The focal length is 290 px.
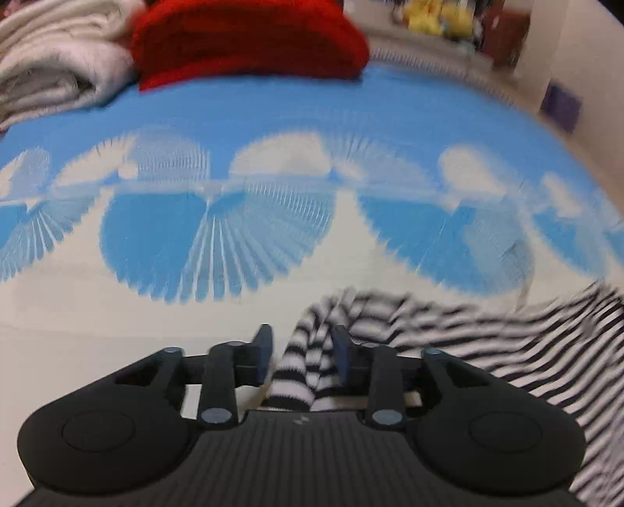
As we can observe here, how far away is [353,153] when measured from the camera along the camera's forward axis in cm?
40.7

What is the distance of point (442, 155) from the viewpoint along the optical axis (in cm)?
44.1

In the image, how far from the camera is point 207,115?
0.457 m

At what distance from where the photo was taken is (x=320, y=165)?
1.239 ft

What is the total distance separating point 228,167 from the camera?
0.358 meters

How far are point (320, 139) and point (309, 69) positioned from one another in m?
0.344

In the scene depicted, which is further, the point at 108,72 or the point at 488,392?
the point at 108,72

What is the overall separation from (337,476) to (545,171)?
0.788 meters

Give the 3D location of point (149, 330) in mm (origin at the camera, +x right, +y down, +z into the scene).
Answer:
(-127, 58, 211)

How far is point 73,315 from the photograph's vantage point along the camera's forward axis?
20.6 centimetres

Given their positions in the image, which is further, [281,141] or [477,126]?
[477,126]

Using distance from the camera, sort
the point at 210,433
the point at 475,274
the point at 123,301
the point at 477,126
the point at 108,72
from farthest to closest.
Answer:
the point at 477,126 → the point at 108,72 → the point at 475,274 → the point at 123,301 → the point at 210,433

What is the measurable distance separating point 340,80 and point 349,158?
41.9 cm

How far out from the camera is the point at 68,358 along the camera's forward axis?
179 mm

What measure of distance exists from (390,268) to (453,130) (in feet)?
1.487

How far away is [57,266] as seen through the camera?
0.772 ft

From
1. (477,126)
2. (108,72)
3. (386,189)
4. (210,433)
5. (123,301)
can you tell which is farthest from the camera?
(477,126)

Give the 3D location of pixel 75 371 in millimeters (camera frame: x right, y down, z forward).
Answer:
(-192, 93, 174)

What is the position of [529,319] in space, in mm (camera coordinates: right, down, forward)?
(233, 61, 232)

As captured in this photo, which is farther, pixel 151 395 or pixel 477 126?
pixel 477 126

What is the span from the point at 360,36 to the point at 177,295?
72.3cm

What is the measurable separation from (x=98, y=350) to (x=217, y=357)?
0.591ft

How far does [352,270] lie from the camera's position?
270 mm
